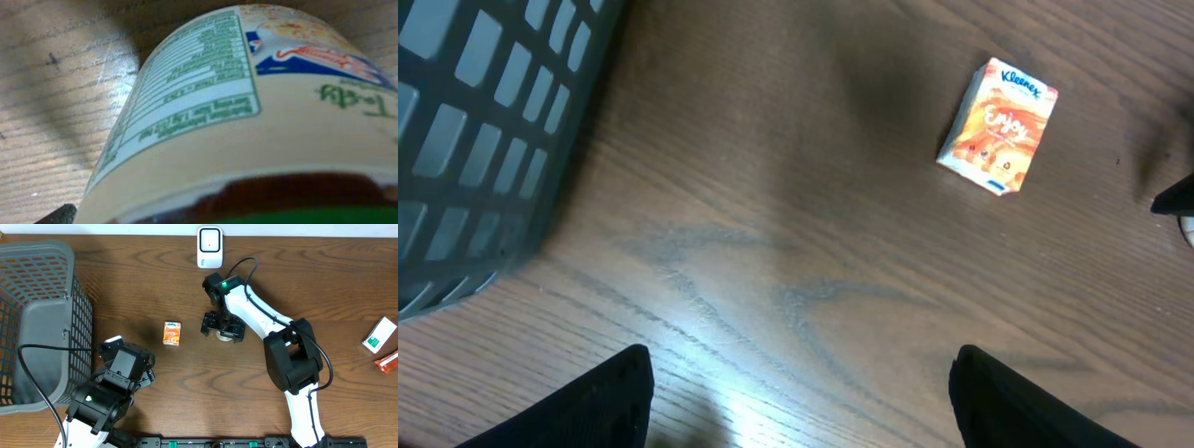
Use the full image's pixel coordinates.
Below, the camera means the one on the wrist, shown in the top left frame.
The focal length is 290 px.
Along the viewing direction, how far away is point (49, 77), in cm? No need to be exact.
9
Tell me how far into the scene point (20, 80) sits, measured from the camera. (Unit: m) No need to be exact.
0.09
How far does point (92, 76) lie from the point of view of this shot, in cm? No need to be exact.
9
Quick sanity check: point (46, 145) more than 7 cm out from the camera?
yep
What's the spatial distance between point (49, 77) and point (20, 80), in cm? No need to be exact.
1
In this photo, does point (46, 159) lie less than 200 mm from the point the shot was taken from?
yep
